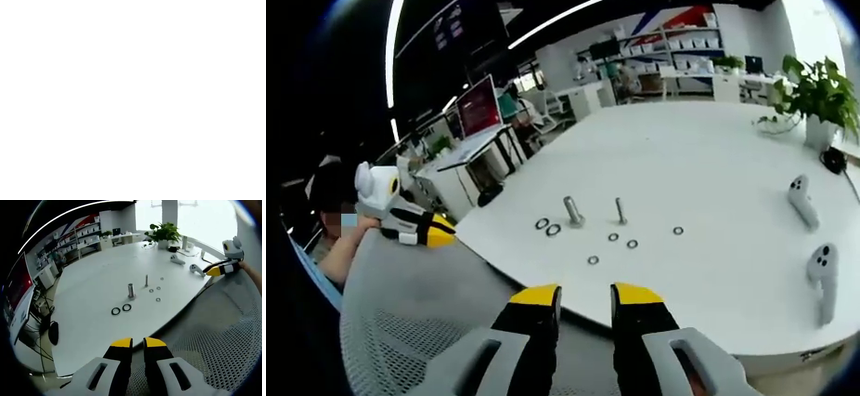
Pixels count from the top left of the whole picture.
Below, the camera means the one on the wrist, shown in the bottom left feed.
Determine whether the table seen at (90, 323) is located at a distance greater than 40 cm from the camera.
no
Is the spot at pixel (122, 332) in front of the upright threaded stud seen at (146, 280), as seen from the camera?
yes
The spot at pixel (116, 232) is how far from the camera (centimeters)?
The distance from the camera to the spot at pixel (116, 232) is 291.4 cm.
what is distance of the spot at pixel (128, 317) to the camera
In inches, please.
The estimated depth of the spot at pixel (128, 317) from the camera is 12.0 in.
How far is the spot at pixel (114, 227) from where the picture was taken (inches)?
The camera sees the spot at pixel (114, 227) at a depth of 149.4 in.
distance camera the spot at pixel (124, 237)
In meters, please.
The spot at pixel (124, 237) appears at a camera distance of 2.988 m.
